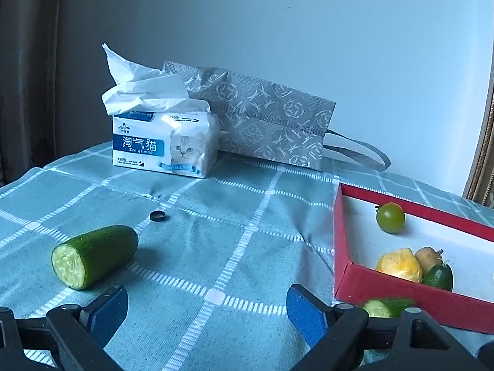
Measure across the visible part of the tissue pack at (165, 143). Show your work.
Real size: about 7.8 cm
Endpoints: (165, 112), (165, 172)
Size in the image = 172 - 112 = 60 px
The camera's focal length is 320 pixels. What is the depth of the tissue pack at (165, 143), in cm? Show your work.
Distance = focal length * real size / size in the image = 320 * 7.8 / 60 = 41.6 cm
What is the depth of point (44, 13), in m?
0.75
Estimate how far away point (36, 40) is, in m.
0.75
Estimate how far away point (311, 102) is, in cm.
45.5
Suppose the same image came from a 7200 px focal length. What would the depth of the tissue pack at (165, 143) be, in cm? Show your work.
Distance = focal length * real size / size in the image = 7200 * 7.8 / 60 = 936.0 cm
